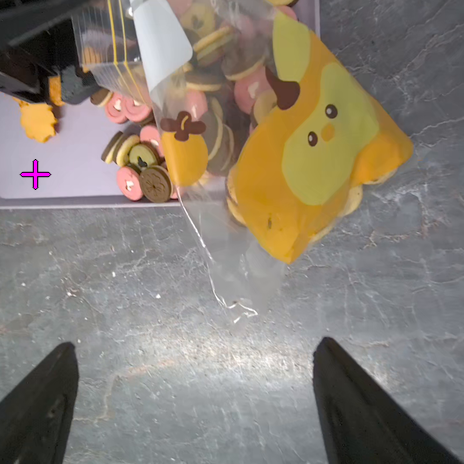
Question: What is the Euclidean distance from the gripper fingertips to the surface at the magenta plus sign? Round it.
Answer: about 31 centimetres

